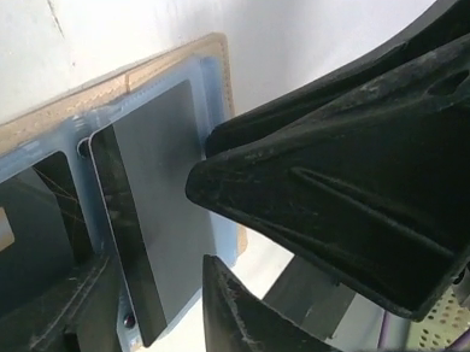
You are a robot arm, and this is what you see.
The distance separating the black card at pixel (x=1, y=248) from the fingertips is 0.049 metres.
